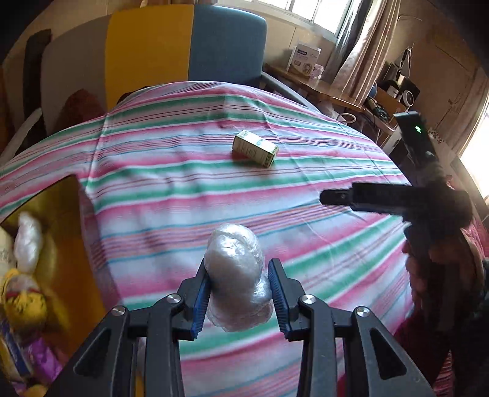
Quick check: width of the green-and-cream carton (m)? -> ~0.04 meters
